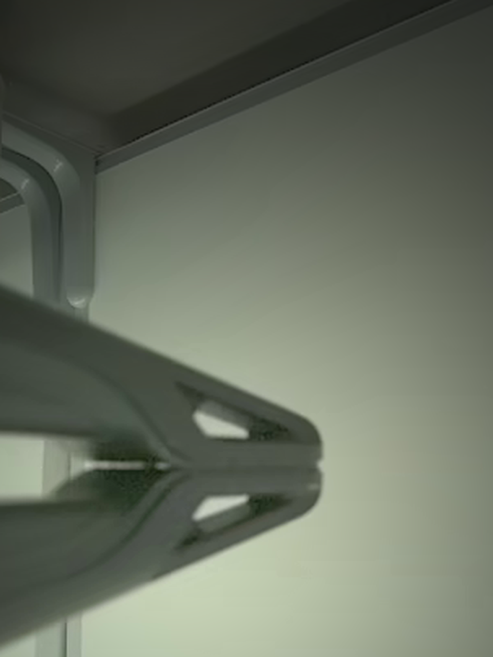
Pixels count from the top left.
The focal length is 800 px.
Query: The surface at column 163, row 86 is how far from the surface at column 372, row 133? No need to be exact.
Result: Roughly 325 millimetres.
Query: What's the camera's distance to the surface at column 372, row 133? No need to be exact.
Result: Roughly 731 millimetres.
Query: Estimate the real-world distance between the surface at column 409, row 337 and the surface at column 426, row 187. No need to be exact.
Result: Roughly 128 millimetres.
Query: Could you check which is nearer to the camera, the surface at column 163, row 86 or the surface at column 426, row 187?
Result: The surface at column 426, row 187.
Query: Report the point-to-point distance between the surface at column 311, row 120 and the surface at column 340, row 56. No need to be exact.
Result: Roughly 64 millimetres.
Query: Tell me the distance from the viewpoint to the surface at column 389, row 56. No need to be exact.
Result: Roughly 737 millimetres.
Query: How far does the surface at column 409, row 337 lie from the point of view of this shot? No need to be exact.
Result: Roughly 658 millimetres.
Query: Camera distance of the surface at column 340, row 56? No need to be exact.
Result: Roughly 776 millimetres.
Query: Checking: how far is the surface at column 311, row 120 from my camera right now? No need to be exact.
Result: Roughly 785 millimetres.
